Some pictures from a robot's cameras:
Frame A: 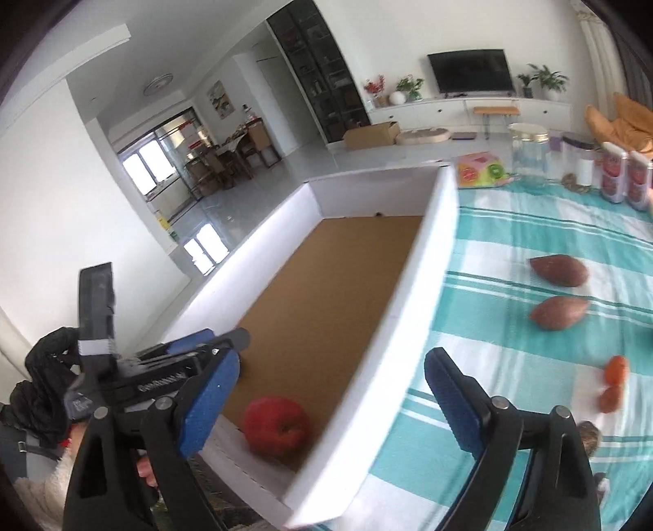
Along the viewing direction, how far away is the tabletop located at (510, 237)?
293 millimeters.

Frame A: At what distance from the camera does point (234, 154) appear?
3481 millimeters.

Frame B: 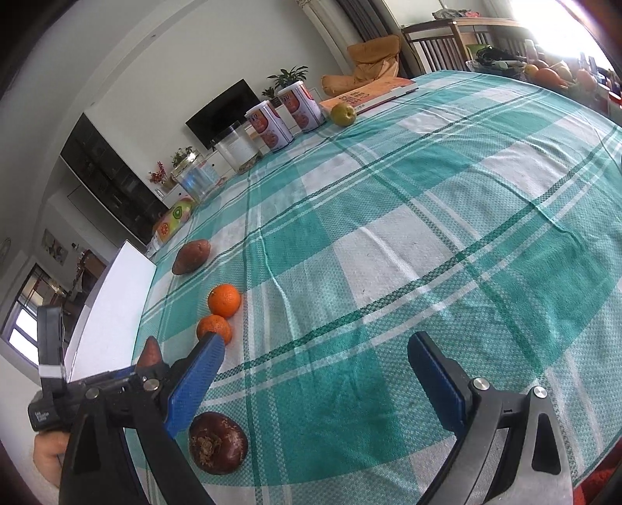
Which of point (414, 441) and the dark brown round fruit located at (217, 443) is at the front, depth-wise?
Point (414, 441).

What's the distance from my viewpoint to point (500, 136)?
181 millimeters.

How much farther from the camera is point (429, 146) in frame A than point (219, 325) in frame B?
1870 millimeters.

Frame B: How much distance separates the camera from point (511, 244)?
122 millimeters.

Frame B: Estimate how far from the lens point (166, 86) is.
1835 millimeters.

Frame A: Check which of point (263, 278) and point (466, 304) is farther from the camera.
Point (263, 278).

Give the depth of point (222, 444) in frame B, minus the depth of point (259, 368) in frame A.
-184 millimeters.

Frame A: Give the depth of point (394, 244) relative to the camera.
375 millimeters.

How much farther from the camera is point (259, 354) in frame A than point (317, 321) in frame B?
148 millimeters.

